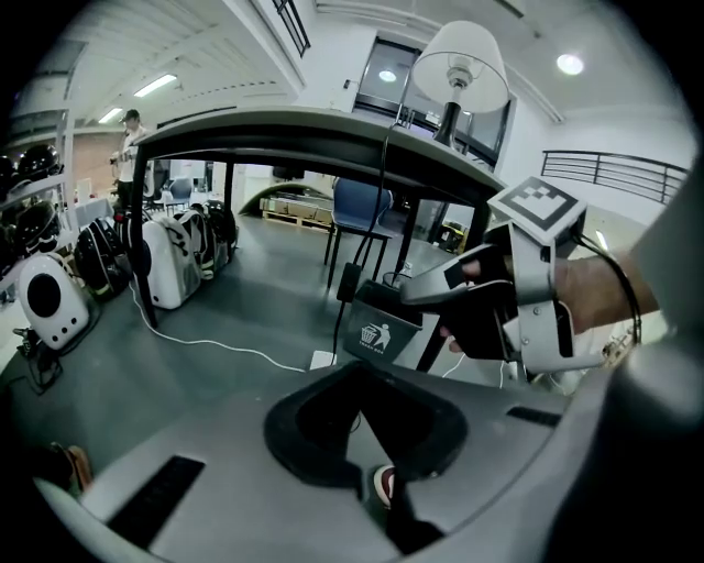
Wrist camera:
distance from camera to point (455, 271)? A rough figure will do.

5 inches.

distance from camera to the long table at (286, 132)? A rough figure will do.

9 inches.

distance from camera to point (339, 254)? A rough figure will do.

64 inches.

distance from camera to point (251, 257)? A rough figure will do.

46 inches.

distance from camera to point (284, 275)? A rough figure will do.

43 inches.

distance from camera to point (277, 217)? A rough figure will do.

85 inches.

